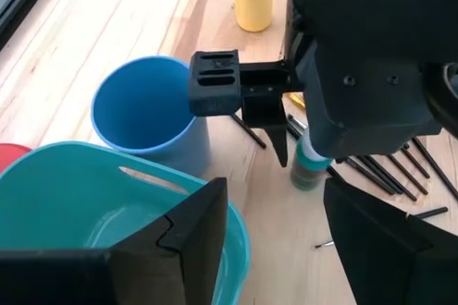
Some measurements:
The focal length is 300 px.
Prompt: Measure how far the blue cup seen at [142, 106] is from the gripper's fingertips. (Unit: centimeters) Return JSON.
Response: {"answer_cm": 21}

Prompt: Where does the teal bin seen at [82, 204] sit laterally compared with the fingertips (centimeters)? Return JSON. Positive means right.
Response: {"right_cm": -17}

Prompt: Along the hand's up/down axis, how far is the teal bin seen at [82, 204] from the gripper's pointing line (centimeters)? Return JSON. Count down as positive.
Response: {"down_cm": 10}

